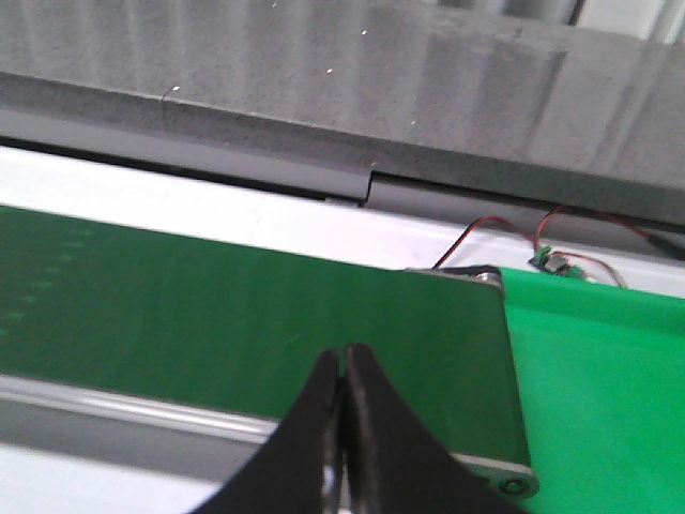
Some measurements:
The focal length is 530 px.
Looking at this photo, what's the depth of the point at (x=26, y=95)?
55.9cm
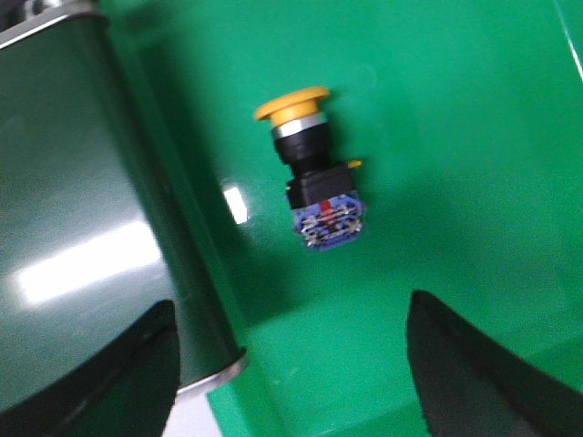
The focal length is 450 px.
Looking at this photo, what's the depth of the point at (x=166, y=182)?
19.0cm
